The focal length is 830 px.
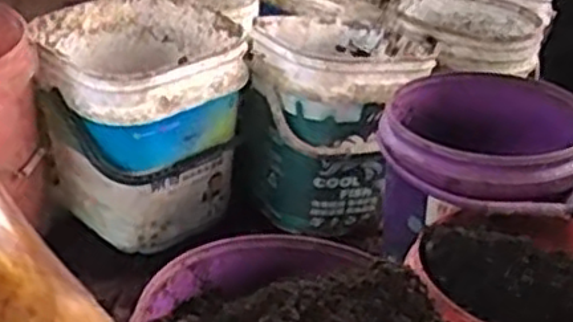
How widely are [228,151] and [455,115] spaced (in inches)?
15.24

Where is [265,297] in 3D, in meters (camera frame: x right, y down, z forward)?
(-0.020, 0.133, 0.805)

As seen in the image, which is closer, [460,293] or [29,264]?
[29,264]

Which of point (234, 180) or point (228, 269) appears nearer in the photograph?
point (228, 269)

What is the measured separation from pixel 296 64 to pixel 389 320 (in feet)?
2.26

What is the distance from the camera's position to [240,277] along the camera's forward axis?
0.91 meters

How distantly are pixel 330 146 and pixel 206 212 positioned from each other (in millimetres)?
254

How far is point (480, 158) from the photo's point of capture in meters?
1.15

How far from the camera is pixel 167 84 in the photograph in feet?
4.17

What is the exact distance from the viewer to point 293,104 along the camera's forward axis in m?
1.41

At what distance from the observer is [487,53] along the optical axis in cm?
153.5

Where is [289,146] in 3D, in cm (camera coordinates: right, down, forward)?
(0.5, -2.4, 143.3)

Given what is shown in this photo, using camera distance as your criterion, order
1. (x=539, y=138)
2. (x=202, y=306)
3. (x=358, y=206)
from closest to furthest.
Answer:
(x=202, y=306) → (x=539, y=138) → (x=358, y=206)

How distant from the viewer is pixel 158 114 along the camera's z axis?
1.29m

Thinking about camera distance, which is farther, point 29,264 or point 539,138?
point 539,138

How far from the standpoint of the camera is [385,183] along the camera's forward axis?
58.57 inches

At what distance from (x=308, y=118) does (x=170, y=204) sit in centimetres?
27.3

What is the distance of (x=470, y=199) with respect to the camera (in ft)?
3.65

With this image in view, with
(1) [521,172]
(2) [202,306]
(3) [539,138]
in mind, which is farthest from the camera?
(3) [539,138]

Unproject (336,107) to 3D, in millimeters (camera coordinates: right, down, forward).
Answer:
(84, -89, 1424)

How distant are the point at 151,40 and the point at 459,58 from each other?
56.2cm

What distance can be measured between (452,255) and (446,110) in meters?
0.45

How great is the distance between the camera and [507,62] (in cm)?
157.6
